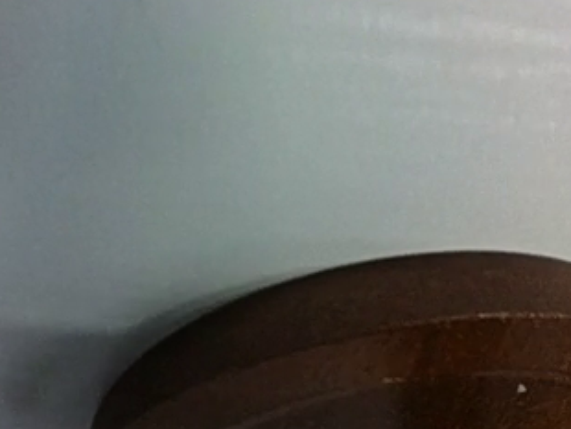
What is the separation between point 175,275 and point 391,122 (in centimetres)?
3.1

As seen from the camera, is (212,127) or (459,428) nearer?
(212,127)

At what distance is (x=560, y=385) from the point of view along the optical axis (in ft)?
0.263

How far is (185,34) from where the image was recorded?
2.23 inches

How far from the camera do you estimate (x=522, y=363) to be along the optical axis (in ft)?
0.241

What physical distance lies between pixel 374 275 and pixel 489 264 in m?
0.014

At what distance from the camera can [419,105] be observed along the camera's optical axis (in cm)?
6.2

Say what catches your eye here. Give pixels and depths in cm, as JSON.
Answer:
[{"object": "round brown saucer", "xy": [378, 365], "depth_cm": 7.1}]

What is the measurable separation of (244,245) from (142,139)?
0.058ft

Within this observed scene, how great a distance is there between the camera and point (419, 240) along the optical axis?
0.239 feet

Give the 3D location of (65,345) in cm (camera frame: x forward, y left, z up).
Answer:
(8.2, 3.0, -1.9)

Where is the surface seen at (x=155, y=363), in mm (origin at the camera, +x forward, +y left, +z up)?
(80, 17, -20)

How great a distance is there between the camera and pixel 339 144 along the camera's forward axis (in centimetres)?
6.5

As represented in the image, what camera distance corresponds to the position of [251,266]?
74 mm

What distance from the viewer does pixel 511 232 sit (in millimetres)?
73

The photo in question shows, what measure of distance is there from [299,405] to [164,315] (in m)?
0.021
